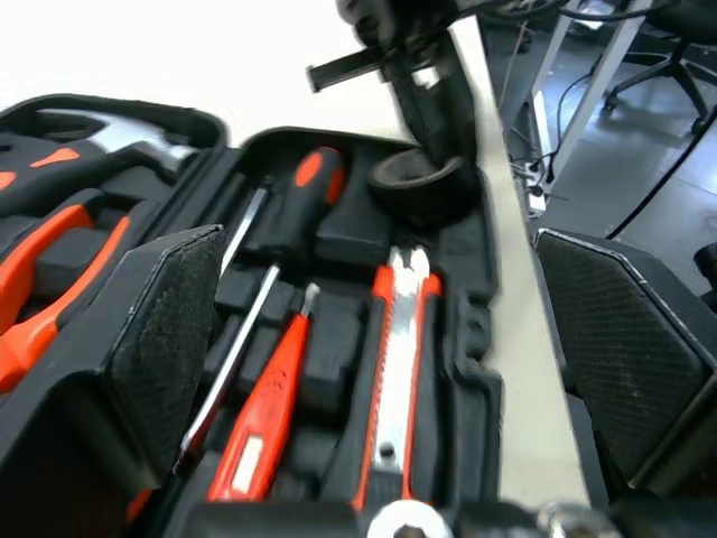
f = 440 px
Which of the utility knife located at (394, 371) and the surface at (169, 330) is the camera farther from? the utility knife located at (394, 371)
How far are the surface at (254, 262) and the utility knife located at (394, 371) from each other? ~8.4 cm
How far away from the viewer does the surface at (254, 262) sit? ~20.1 cm
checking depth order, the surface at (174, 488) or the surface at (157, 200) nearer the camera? the surface at (174, 488)
